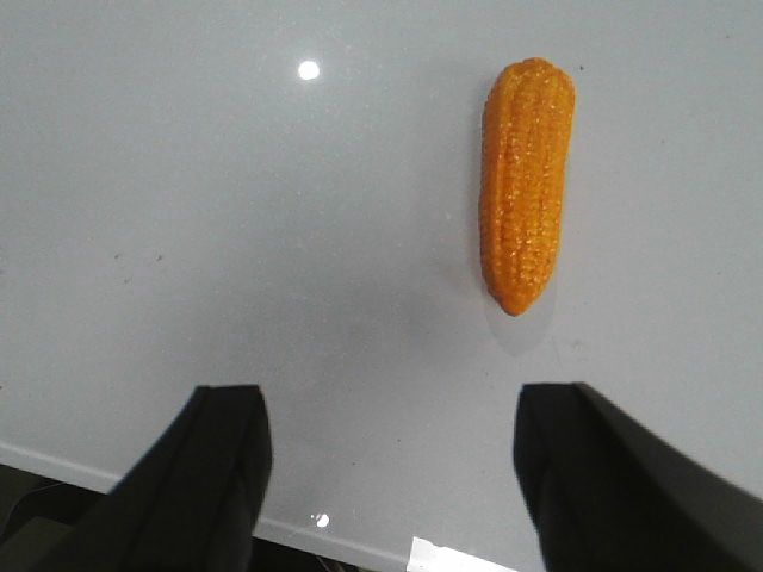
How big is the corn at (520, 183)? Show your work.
Physical span ≈ 13.5 cm
Endpoints: (506, 312), (534, 58)
Span in pixels = √((534 - 506)² + (312 - 58)²) = 256 px
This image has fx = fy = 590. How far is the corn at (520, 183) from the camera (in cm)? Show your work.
Depth = focal length × physical span / span in pixels = 590 × 13.5 / 256 = 31.1 cm
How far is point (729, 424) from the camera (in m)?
0.307
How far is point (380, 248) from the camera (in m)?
0.327
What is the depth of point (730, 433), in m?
0.306
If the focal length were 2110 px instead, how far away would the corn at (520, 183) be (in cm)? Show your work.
Depth = focal length × physical span / span in pixels = 2110 × 13.5 / 256 = 111.3 cm
